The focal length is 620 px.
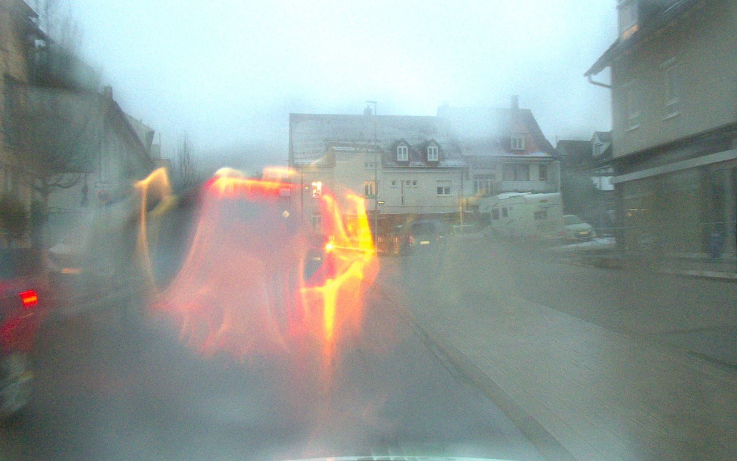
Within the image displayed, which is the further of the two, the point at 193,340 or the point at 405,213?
the point at 405,213

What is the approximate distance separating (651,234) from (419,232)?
17.2 m

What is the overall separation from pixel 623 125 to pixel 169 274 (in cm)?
2217

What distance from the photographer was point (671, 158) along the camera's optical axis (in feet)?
62.2

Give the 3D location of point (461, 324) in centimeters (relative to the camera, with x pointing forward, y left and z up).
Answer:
(991, -139, -148)

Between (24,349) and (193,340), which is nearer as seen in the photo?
(24,349)

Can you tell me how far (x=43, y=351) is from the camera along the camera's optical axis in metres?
5.29

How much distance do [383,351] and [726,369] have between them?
3.86 metres

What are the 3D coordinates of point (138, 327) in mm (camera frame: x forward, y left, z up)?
(10405, 3964, -1607)

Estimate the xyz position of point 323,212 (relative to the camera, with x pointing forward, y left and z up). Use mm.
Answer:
(55589, 4619, 1237)

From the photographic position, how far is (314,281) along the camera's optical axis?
23.2 m

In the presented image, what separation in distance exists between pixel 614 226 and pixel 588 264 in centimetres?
256

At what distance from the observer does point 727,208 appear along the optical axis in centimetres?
1639

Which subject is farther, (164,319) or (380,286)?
(380,286)

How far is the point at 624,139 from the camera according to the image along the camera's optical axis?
22.1 metres

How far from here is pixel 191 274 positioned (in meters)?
31.8

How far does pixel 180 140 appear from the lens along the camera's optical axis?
127ft

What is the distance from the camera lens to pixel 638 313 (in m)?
10.1

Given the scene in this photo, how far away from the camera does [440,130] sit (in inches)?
2400

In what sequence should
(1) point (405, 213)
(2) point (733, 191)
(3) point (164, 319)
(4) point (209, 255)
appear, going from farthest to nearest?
1. (1) point (405, 213)
2. (4) point (209, 255)
3. (2) point (733, 191)
4. (3) point (164, 319)

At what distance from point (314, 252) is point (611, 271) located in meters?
10.4

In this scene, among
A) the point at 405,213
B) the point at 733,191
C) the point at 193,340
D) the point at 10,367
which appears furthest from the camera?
the point at 405,213

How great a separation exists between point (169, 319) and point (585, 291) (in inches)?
340
